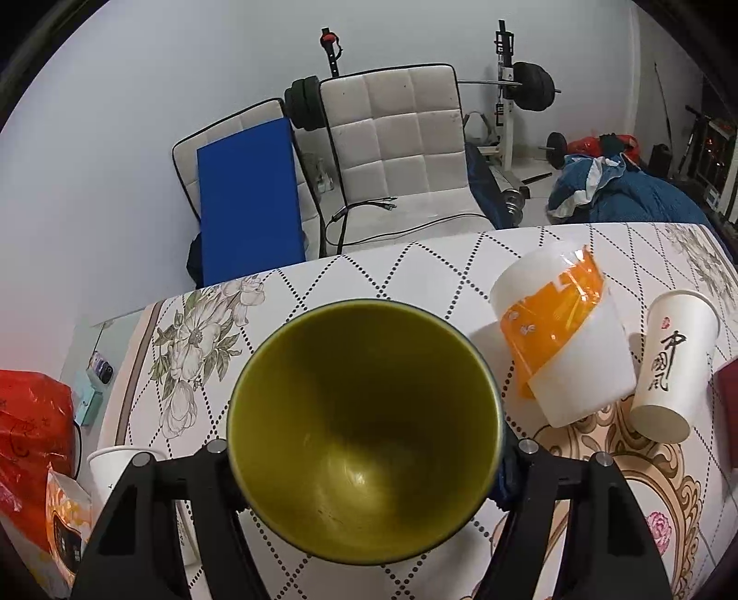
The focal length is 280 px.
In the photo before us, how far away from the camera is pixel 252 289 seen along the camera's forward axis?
261 mm

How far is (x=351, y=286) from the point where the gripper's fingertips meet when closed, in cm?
12.3

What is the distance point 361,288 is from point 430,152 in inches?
27.82

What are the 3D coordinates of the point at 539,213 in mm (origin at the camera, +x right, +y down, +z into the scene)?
(950, -564, 1317)

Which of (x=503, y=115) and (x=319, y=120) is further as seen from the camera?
(x=503, y=115)

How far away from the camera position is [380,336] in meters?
0.10

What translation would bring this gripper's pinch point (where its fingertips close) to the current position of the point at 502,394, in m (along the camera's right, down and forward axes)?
(0.085, 0.017, 0.032)

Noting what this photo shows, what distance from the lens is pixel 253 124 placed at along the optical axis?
0.62 m

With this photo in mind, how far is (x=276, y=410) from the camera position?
3.62 inches

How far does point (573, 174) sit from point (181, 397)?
1601mm

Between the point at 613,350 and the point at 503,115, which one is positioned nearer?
the point at 613,350

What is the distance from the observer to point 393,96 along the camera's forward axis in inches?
24.30

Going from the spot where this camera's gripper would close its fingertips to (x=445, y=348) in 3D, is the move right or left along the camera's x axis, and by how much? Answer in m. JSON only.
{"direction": "right", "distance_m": 0.024}

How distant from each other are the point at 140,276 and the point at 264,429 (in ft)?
2.40

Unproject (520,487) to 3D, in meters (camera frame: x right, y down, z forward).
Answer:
(0.044, 0.051, 0.064)

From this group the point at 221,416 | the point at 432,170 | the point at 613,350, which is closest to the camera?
the point at 613,350

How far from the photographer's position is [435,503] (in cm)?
8.4

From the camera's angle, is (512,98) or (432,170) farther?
(512,98)

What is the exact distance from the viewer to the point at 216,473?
6.5 centimetres

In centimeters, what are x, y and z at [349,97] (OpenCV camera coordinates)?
(-5.9, -59.2, 61.2)

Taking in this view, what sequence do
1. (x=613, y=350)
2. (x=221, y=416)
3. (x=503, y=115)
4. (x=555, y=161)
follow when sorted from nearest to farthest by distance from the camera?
(x=613, y=350)
(x=221, y=416)
(x=503, y=115)
(x=555, y=161)

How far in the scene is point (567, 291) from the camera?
11.6cm

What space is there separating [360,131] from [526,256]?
74.5 centimetres

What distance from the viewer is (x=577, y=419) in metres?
0.11

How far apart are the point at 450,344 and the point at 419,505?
0.223 ft

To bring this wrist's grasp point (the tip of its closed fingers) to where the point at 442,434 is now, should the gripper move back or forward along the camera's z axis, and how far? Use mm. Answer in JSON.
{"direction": "back", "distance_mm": 26}
